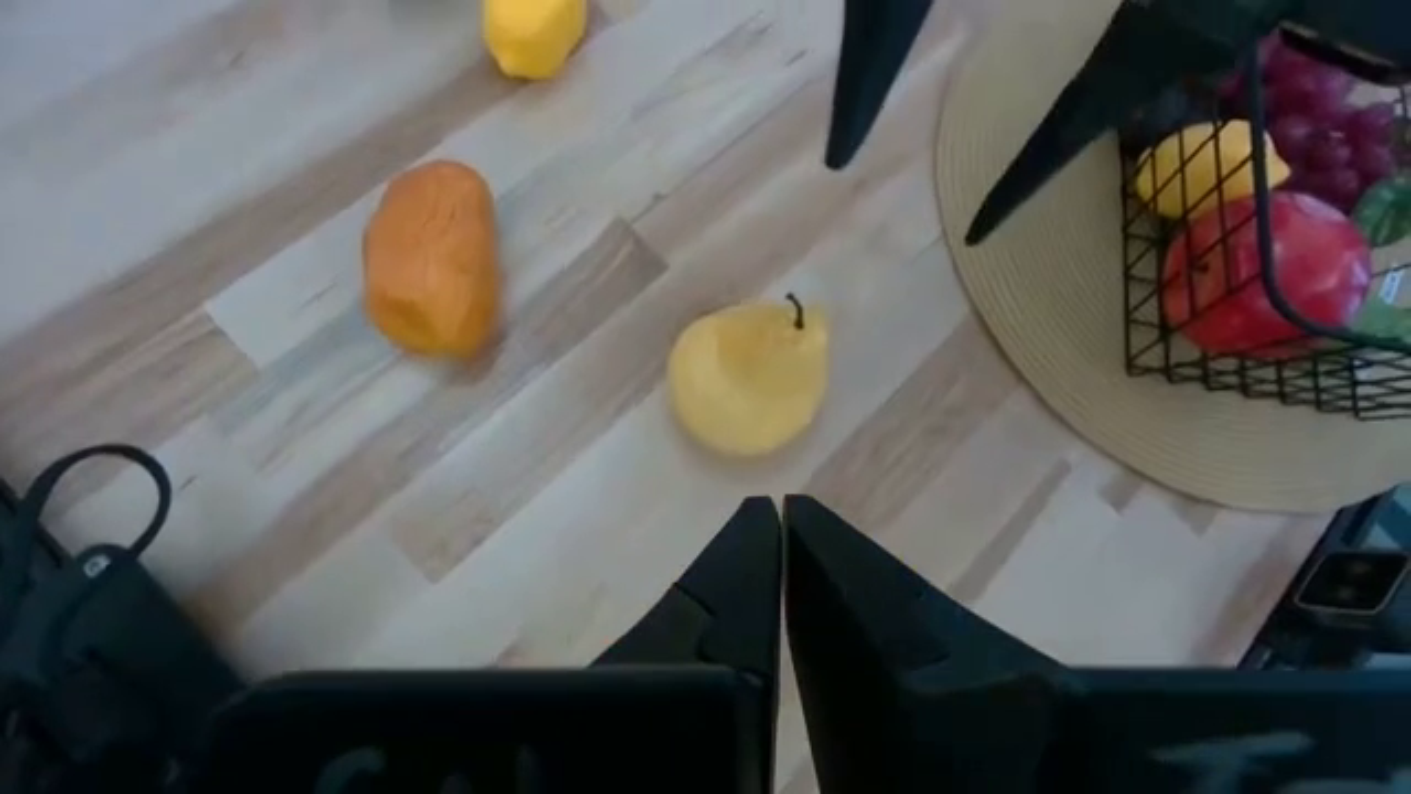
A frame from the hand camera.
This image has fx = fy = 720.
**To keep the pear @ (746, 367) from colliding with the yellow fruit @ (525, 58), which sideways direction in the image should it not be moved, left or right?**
left

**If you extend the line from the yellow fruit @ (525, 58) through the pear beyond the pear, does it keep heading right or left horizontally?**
right

